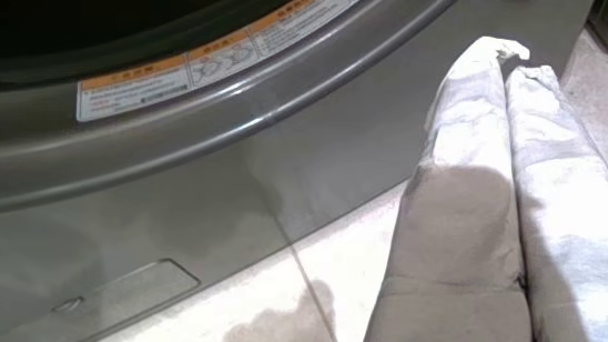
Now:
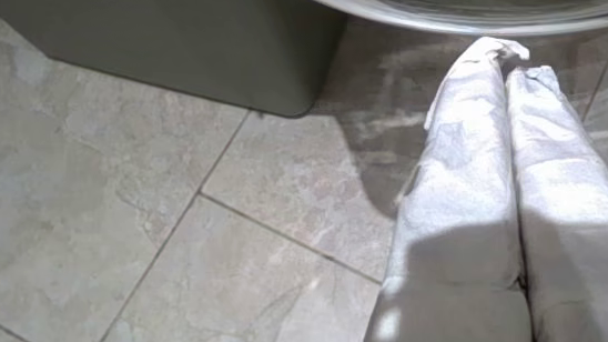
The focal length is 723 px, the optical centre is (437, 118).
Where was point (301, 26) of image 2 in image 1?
hidden
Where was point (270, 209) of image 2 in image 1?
hidden
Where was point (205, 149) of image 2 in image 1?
hidden
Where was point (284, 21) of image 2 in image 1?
hidden
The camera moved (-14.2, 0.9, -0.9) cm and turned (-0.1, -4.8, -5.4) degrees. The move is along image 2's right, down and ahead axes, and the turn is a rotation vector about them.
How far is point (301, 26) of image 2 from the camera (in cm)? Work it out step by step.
In image 1: hidden, so can't triangulate
Estimated depth ~ 69.1 cm
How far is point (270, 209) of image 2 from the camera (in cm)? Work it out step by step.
In image 1: hidden, so can't triangulate
Estimated depth ~ 76.7 cm
